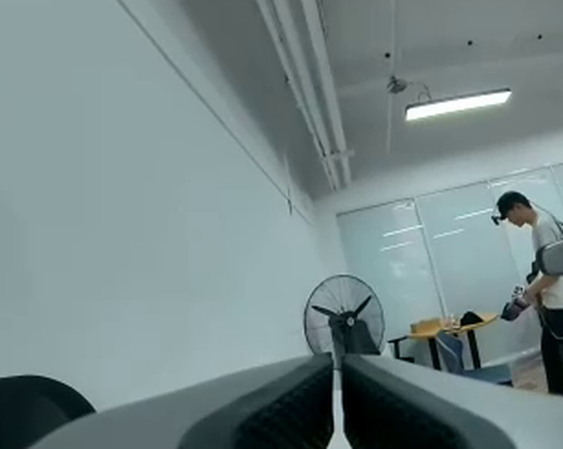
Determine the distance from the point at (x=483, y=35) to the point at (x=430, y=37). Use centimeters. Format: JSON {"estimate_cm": 76.4}
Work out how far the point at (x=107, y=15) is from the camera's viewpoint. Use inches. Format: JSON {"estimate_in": 27.3}
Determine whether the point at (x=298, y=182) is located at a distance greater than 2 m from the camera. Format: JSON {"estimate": true}
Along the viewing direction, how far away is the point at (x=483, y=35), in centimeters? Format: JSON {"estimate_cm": 246.7}
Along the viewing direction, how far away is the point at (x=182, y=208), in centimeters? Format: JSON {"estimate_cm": 100.4}
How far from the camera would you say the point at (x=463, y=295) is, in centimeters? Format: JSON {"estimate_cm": 310.4}
